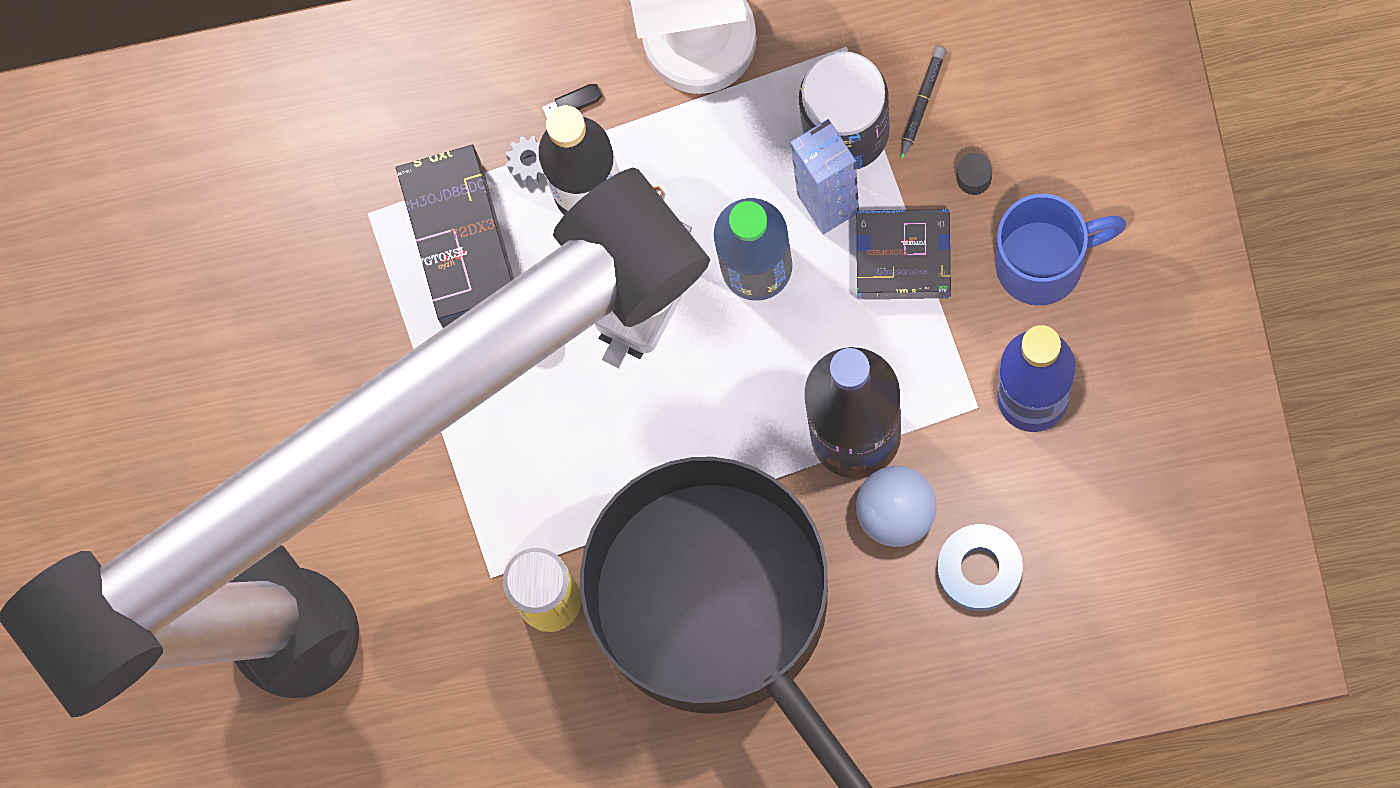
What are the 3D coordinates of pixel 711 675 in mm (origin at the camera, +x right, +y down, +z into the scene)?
(10, 233, 3355)

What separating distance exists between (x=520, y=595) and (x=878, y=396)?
0.33 m

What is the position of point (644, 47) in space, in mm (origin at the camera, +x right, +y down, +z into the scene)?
(-47, -293, 3427)

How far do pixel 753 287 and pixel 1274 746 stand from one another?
1.00 meters

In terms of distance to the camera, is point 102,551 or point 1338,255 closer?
point 102,551

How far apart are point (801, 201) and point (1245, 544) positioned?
470 millimetres

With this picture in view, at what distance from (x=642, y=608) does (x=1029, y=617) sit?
32.1 centimetres

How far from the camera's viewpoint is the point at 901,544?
333.3 centimetres

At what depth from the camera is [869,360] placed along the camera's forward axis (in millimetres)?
3182

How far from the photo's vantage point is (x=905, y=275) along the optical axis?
3381 mm

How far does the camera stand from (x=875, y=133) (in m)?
3.34

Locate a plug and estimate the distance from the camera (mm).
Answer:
(576,98), 3444 mm

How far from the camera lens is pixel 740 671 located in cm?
335.4

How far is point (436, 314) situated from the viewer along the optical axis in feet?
11.02

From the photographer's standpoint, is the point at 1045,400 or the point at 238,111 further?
the point at 238,111

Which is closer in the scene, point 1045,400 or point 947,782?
point 1045,400

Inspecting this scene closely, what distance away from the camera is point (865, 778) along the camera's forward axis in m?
3.21

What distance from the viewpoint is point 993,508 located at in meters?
3.37
